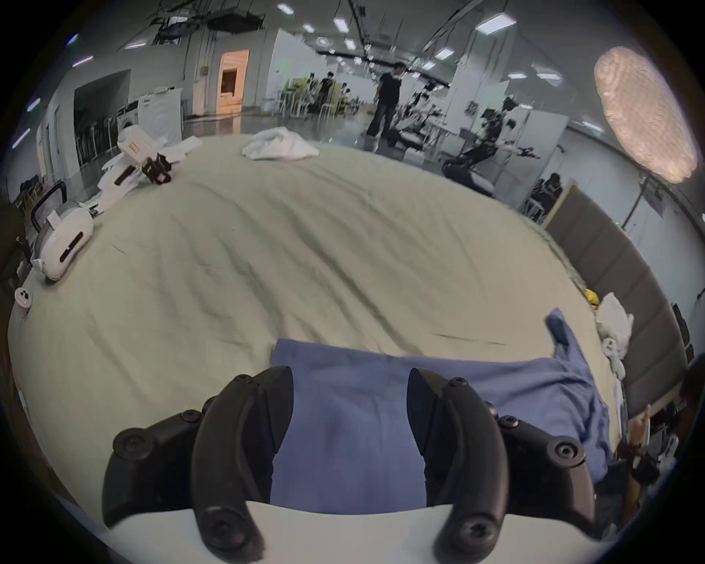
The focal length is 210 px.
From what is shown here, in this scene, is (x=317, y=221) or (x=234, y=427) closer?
(x=234, y=427)

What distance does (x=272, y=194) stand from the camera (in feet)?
1.186

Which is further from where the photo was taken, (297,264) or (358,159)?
(358,159)

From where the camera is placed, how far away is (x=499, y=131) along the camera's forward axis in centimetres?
156.4

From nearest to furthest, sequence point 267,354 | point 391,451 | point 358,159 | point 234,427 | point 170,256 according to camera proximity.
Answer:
1. point 234,427
2. point 391,451
3. point 267,354
4. point 170,256
5. point 358,159

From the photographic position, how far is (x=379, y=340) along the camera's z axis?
211 mm

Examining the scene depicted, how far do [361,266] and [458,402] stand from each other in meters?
0.226

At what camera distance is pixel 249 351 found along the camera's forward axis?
171mm

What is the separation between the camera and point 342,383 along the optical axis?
170 mm

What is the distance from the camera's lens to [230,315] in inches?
7.44

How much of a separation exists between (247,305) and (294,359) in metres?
0.080

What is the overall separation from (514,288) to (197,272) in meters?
0.545

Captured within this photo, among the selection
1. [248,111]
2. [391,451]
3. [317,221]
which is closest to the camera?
[391,451]

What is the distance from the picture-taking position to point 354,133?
12.036 feet

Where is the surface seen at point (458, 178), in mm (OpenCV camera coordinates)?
(1254, -1251, 2081)

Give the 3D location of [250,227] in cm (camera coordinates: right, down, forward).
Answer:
(-15.4, -8.4, 28.4)

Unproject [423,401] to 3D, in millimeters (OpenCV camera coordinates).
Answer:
(34, 58, 87)

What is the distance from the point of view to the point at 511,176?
2270 mm

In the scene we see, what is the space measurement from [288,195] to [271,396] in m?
0.372

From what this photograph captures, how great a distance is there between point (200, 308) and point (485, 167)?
441.4cm

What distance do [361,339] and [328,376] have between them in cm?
5.4

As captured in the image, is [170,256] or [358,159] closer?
[170,256]

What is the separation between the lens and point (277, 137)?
1.641 ft
